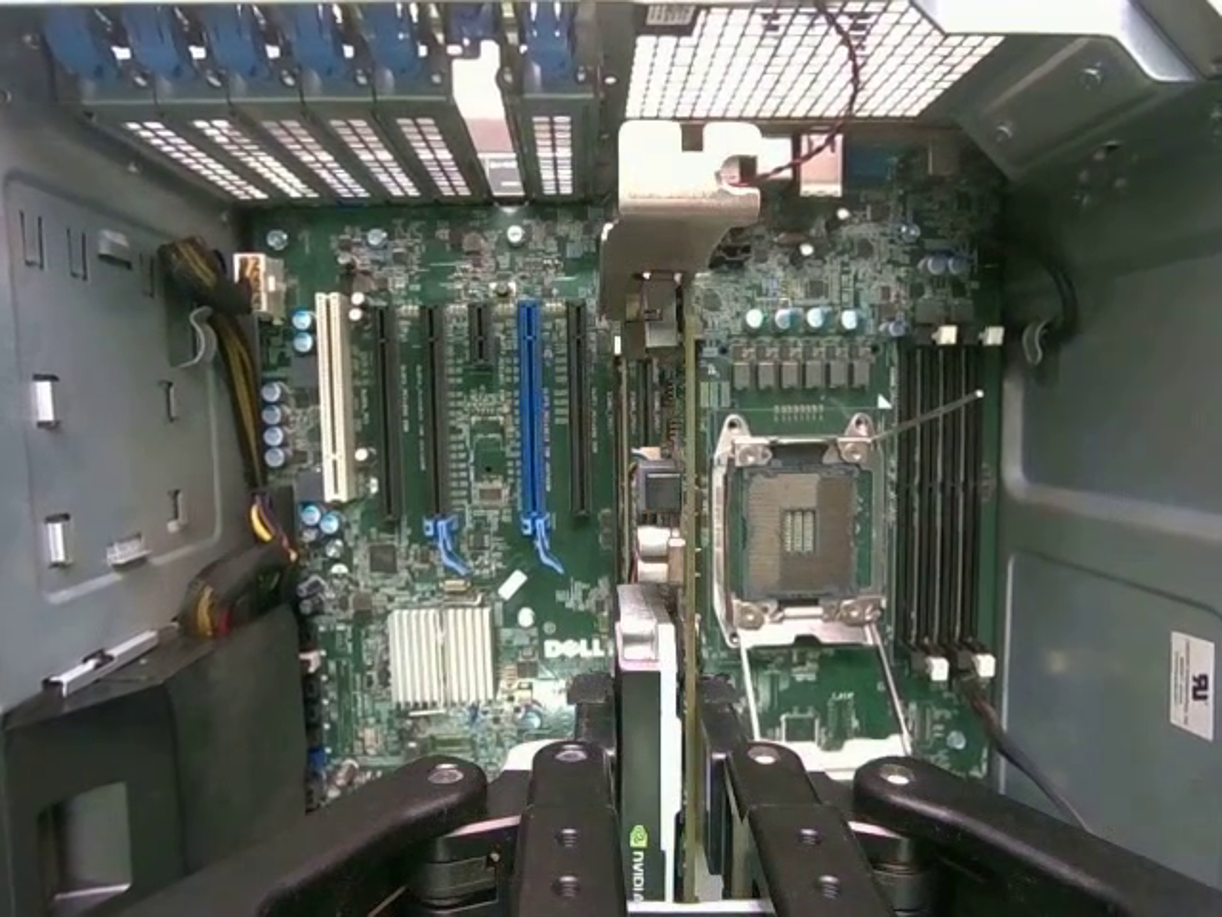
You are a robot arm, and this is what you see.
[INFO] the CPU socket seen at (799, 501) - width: 7.7 cm
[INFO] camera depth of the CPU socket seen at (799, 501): 32.9 cm
